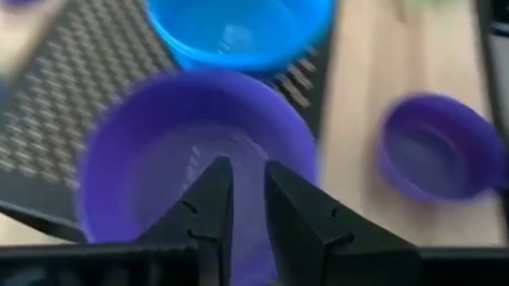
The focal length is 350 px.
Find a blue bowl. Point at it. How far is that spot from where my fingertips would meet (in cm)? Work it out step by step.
Where the fingertips would meet: pixel (252, 173), depth ≈ 11.0 cm
Blue bowl: pixel (238, 3), depth ≈ 27.7 cm
Ahead = object depth - fingertip depth = 27.7 - 11.0 = 16.7 cm
Right of the fingertips ≈ 0.5 cm
Down from the fingertips ≈ -10.6 cm
Straight-line distance = √(ahead² + right² + down²) = √(16.7² + 0.5² + (-10.6)²) = 19.8 cm
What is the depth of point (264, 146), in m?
0.207
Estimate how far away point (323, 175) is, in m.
0.373
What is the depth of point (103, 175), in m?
0.184
